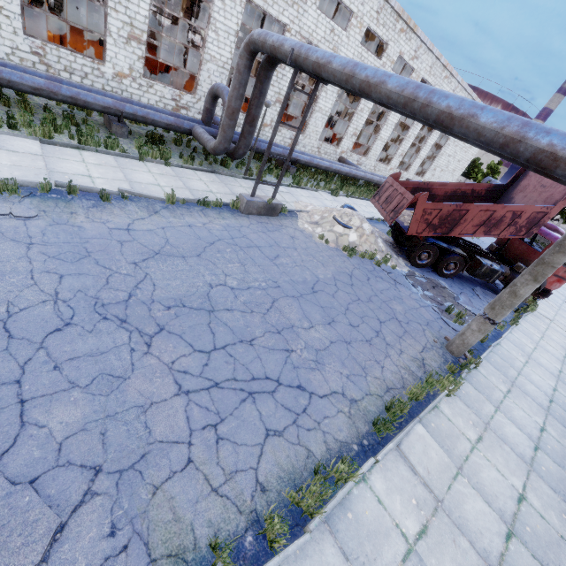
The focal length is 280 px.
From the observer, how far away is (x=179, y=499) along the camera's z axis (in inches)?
135

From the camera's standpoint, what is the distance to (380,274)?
11.2 m

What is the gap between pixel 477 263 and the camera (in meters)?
13.4

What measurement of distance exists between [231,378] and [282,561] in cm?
248

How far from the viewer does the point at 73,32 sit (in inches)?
560

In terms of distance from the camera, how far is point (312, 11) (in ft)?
55.2

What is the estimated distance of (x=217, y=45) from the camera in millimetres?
15305

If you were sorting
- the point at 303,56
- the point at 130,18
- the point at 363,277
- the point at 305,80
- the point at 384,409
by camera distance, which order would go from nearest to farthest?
the point at 384,409
the point at 303,56
the point at 363,277
the point at 130,18
the point at 305,80

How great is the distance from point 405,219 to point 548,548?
447 inches

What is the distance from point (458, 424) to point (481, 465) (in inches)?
32.0

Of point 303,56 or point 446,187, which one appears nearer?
point 303,56

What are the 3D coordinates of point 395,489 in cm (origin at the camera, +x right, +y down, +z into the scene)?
(182, 333, 457)

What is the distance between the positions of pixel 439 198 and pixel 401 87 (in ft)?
32.7

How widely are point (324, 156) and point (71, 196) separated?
21.7 metres

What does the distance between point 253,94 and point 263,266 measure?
7.52 m

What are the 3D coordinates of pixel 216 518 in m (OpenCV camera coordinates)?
(-0.81, 2.84, 3.41)

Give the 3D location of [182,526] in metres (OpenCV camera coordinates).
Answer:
(-1.15, 2.79, 3.24)

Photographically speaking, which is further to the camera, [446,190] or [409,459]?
[446,190]

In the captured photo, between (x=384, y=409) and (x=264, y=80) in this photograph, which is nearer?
(x=384, y=409)

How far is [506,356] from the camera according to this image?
9867 millimetres

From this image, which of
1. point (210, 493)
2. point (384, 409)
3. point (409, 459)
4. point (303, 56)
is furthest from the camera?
point (303, 56)

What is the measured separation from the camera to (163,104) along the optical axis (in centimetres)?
1568

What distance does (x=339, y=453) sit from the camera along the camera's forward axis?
15.4 ft
